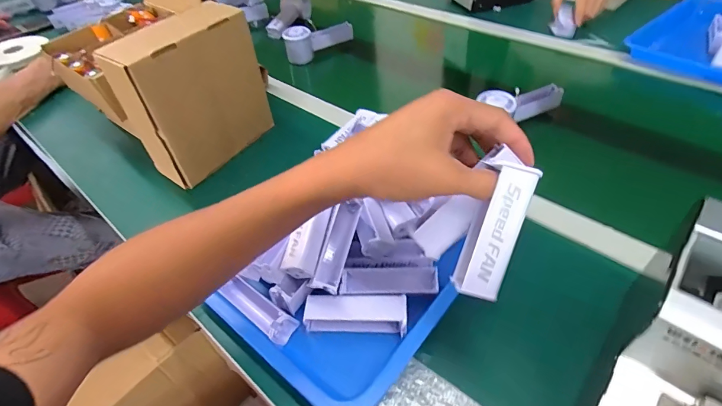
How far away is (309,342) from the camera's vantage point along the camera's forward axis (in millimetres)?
396

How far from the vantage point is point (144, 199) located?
0.627 metres

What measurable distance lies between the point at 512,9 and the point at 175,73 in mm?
850

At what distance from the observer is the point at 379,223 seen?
43.2cm

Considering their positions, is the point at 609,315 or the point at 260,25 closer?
the point at 609,315

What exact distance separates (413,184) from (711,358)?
209 millimetres

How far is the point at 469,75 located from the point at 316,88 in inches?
16.80

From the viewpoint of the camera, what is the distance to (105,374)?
0.649 meters

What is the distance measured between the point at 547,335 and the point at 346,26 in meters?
0.756

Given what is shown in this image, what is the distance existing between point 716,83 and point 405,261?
2.246 feet

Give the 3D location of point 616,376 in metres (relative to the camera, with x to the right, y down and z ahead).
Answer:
(0.188, 0.128, 0.292)

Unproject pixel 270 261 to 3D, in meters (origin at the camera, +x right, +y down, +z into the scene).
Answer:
(-0.090, 0.059, 0.394)

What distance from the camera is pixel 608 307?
37.1 centimetres

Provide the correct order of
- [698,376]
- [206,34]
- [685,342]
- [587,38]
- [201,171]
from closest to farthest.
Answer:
[685,342], [698,376], [206,34], [201,171], [587,38]

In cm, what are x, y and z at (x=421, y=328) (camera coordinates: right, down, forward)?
(5.7, 11.8, 37.0)

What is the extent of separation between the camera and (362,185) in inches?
10.35

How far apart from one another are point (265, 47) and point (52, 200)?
0.776 metres

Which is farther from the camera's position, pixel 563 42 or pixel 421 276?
pixel 563 42

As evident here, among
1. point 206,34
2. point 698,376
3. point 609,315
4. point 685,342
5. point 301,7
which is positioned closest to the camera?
point 685,342

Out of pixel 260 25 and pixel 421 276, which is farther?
pixel 260 25

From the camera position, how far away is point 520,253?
416 mm

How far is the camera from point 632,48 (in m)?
0.770

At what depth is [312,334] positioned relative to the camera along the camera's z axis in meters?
0.400
